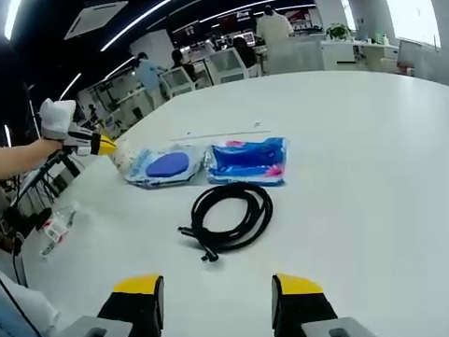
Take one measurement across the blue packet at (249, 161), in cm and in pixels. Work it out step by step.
True size ≈ 13.3 cm
Endpoints: (205, 161), (285, 161)
Apparent size = 285 - 205 = 80 px
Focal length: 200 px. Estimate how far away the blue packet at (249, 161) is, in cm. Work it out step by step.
Depth = focal length × true size / apparent size = 200 × 13.3 / 80 = 33.2 cm
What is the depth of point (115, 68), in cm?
430.1
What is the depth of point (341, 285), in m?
0.140
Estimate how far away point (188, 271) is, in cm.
21.6
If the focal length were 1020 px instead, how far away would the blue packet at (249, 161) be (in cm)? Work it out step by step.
Depth = focal length × true size / apparent size = 1020 × 13.3 / 80 = 169.6 cm
